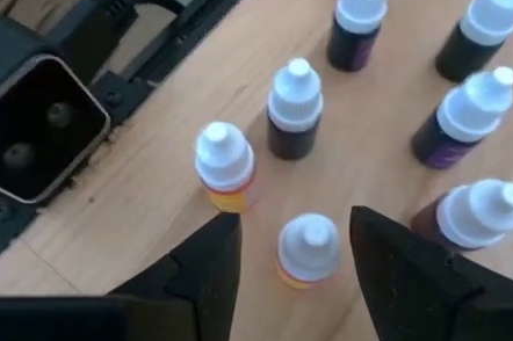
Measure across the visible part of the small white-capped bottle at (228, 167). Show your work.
Physical size: about 1.8 cm
Edges: (196, 167), (255, 167)
Apparent size = 255 - 196 = 59 px
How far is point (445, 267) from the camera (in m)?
0.069
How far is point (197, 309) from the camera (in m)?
0.060
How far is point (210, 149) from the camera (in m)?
0.102
